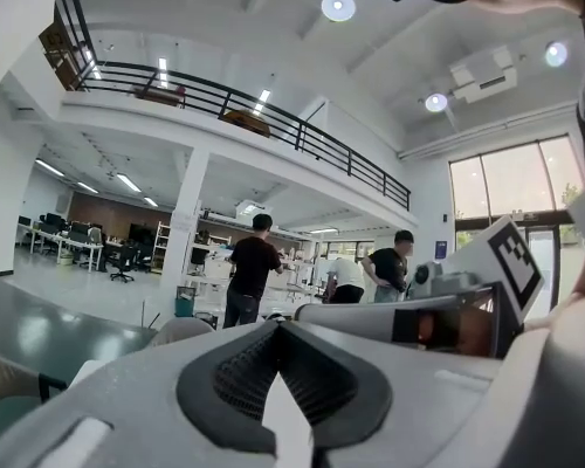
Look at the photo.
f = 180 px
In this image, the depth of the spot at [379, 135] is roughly 442 cm.
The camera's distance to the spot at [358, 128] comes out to 415 cm.
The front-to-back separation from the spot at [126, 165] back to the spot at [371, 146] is 149 cm.
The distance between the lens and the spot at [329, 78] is 354 cm.
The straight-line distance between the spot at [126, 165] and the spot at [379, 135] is 647 cm.
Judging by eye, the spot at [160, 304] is 164 cm from the camera.
